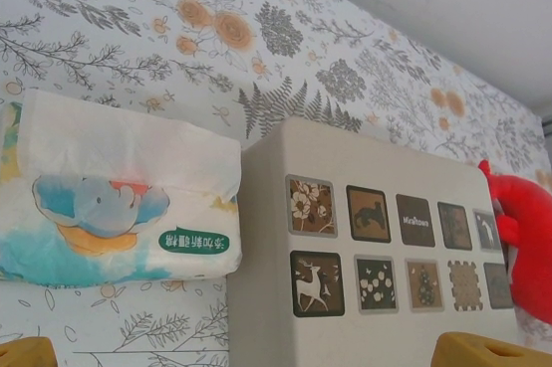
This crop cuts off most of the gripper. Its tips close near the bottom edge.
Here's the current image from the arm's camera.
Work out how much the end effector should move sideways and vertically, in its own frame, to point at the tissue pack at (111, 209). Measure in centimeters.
Left: 7.1 centimeters and down: 2.0 centimeters.

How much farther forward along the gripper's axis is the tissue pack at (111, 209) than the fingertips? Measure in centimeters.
12.3 centimeters.

